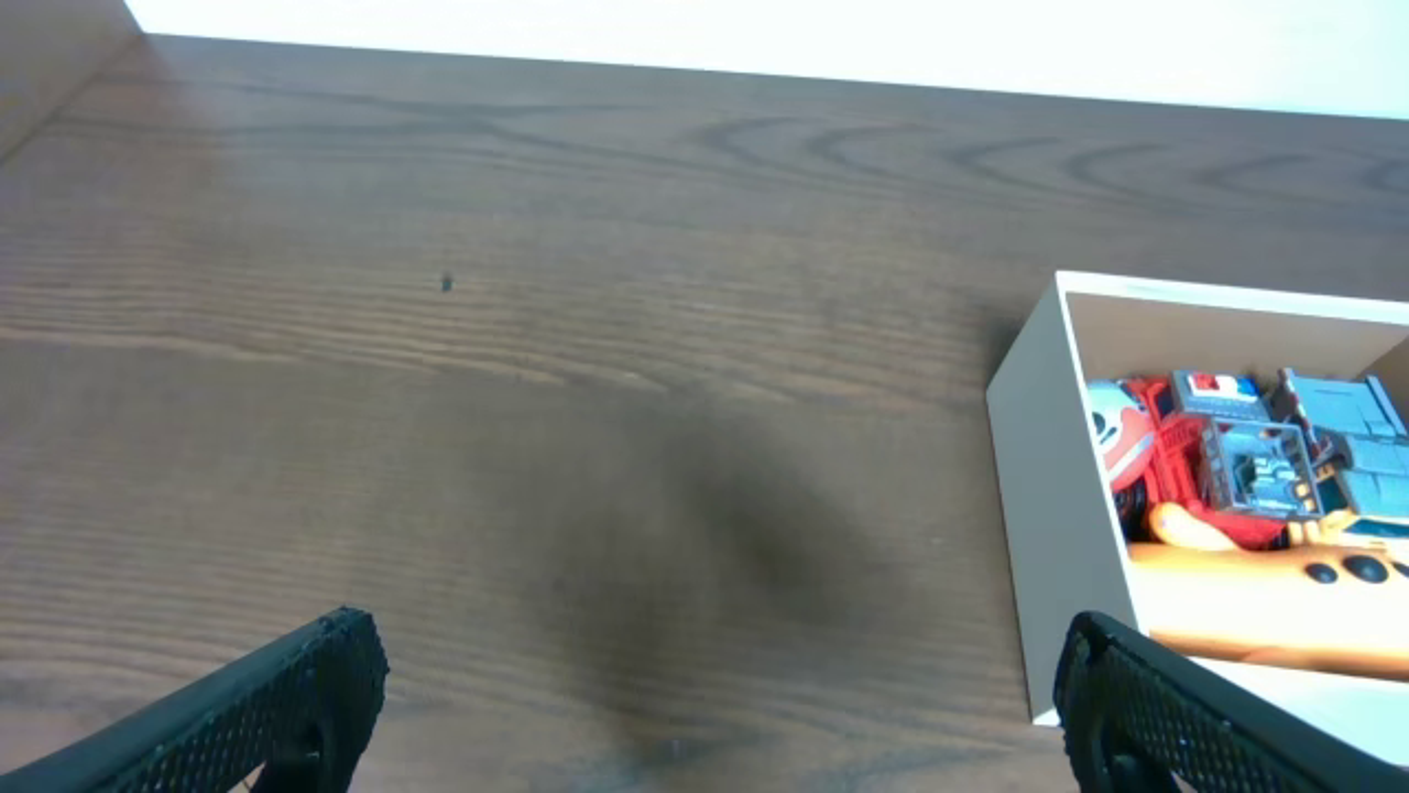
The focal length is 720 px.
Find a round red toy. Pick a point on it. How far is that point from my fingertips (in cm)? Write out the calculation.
Where the fingertips would meet: at (704, 650), depth ≈ 9.5 cm
Round red toy: at (1123, 426), depth ≈ 33.0 cm
Ahead = object depth - fingertip depth = 33.0 - 9.5 = 23.5 cm
Right of the fingertips ≈ 19.3 cm
Down from the fingertips ≈ -2.0 cm
Straight-line distance = sqrt(ahead^2 + right^2 + down^2) = sqrt(23.5^2 + 19.3^2 + (-2.0)^2) = 30.5 cm
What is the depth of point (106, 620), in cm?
33.2
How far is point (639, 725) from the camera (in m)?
0.31
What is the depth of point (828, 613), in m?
0.35
